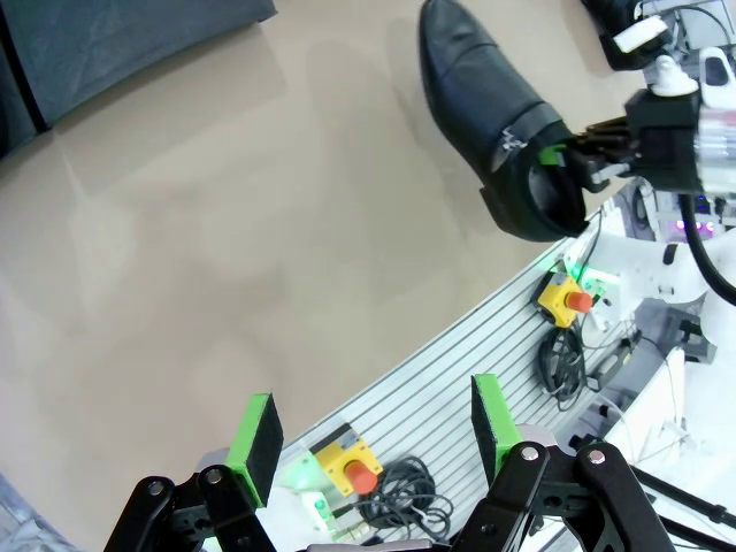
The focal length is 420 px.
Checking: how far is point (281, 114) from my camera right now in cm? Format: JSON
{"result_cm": 37.6}
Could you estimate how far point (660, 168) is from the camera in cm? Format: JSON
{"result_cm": 27.7}
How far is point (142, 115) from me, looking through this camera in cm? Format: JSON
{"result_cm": 31.8}
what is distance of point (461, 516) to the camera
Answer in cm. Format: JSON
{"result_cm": 78.2}
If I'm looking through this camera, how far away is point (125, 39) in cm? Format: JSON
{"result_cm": 24.5}
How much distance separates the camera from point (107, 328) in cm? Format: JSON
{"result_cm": 33.3}
